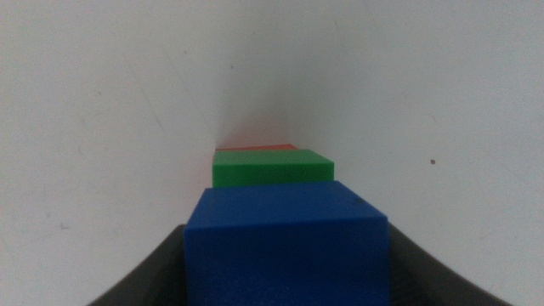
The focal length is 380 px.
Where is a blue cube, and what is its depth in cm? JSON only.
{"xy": [285, 247], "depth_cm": 10.5}
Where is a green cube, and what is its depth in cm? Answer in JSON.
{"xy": [270, 167], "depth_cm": 17.7}
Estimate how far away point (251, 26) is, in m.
0.240
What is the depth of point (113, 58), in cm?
23.3
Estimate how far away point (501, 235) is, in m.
0.279
